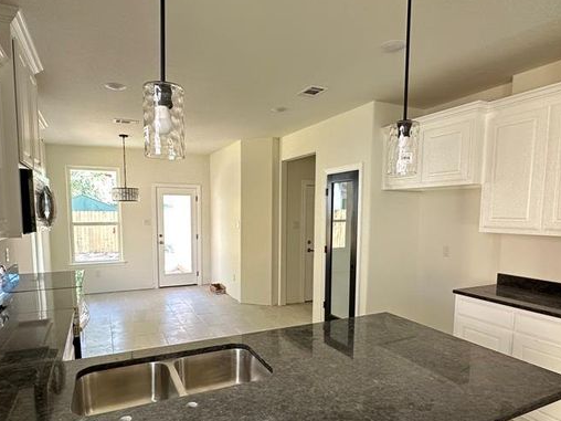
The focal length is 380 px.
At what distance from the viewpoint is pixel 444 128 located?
3.49 meters

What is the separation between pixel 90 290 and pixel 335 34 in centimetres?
612

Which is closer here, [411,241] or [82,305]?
[82,305]

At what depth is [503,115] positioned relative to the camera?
3.09m

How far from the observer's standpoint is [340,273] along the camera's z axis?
447 cm

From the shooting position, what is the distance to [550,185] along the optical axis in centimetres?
276

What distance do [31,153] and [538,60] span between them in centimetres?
366

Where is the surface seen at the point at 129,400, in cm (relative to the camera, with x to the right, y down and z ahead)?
(-65, 82, 154)

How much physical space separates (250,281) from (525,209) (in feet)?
13.2

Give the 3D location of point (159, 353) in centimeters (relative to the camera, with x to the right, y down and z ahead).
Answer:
(-54, 64, 161)

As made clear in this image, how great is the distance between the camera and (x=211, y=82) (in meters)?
3.40

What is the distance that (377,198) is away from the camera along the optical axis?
158 inches

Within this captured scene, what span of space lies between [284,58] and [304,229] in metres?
3.64

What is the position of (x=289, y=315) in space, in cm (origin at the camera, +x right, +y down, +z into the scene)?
(13, 156, 547)

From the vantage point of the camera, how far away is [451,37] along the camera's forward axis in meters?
2.62

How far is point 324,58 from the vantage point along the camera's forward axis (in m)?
2.91

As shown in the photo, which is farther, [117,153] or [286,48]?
[117,153]

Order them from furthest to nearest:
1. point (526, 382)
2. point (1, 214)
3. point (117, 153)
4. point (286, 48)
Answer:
point (117, 153), point (286, 48), point (1, 214), point (526, 382)

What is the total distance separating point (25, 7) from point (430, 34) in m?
2.39

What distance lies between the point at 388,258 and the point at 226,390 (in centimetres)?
307

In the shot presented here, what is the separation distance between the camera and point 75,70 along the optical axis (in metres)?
3.08

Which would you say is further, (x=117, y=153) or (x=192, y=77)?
(x=117, y=153)

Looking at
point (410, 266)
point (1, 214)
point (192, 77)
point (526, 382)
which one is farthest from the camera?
point (410, 266)
